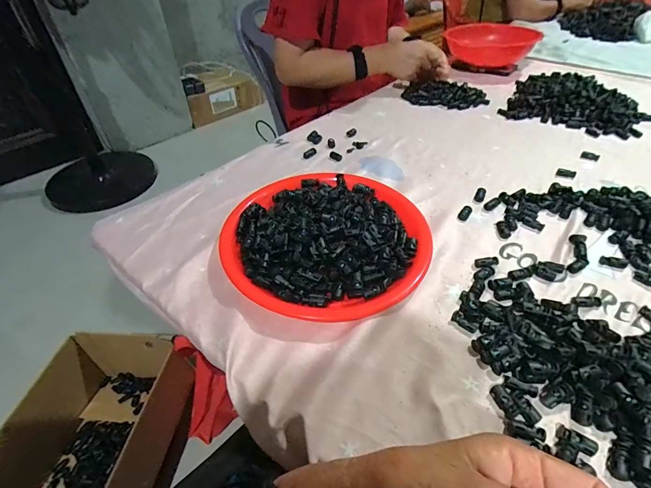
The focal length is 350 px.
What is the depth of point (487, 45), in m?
0.941
